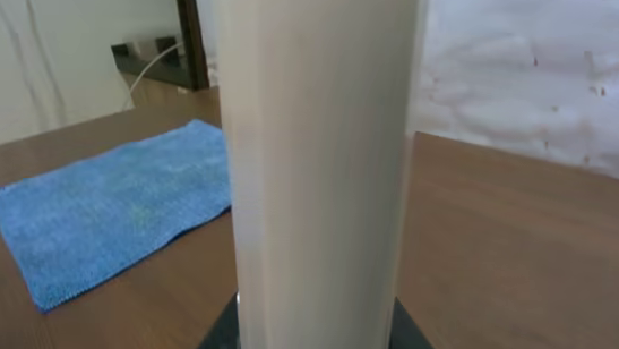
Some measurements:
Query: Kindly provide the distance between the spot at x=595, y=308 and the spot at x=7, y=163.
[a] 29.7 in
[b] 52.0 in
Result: [a]
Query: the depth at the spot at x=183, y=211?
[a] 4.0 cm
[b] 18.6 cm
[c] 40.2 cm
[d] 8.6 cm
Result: [c]
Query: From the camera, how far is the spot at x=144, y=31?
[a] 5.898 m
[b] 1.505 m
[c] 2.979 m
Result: [b]
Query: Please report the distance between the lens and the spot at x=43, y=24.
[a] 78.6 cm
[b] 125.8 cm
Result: [b]
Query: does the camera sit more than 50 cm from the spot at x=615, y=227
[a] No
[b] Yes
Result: [a]
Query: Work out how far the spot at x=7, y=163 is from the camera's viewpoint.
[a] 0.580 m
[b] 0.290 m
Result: [a]
